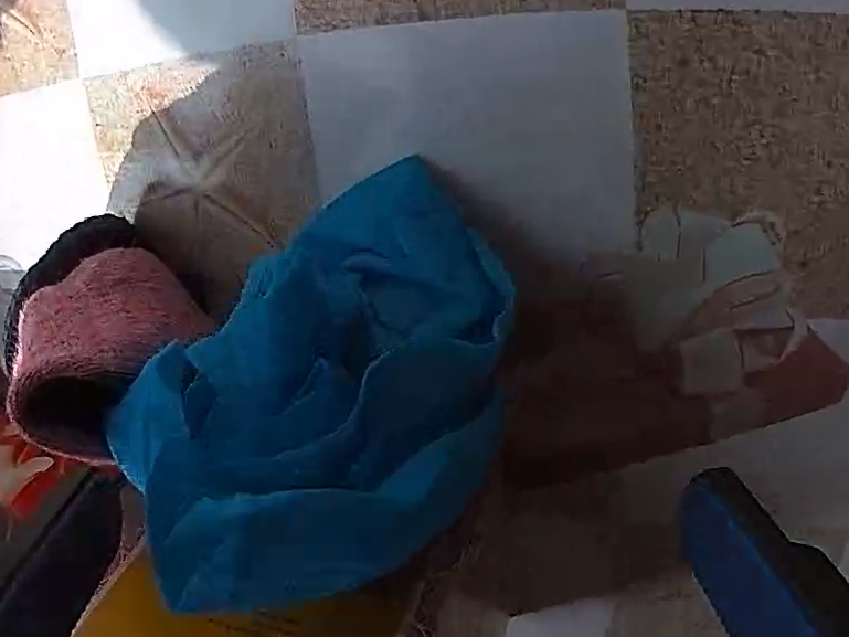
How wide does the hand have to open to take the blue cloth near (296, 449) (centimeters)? 4.5 centimeters
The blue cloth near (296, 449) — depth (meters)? 0.089 meters
